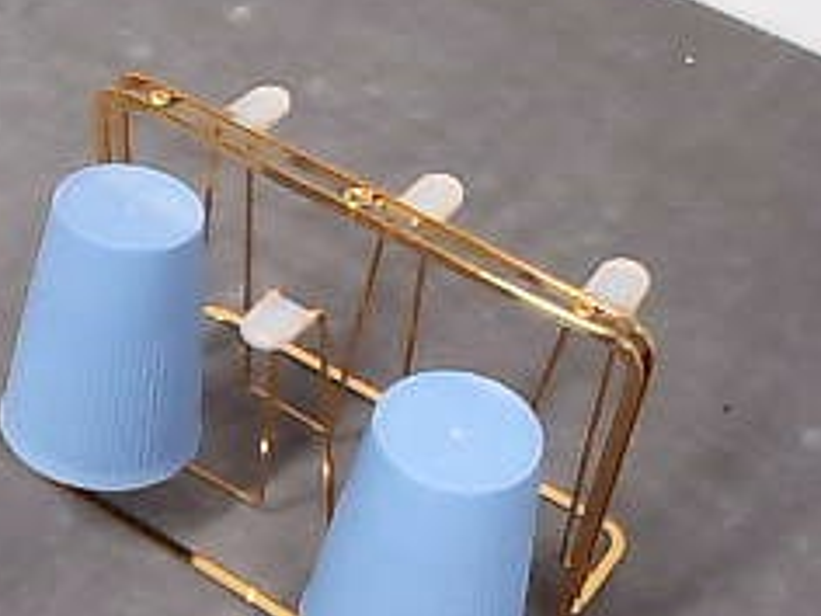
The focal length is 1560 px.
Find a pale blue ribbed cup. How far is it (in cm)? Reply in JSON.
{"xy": [412, 607], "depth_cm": 51.7}
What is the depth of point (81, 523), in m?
0.648
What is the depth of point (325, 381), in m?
0.699
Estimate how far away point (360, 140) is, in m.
0.818
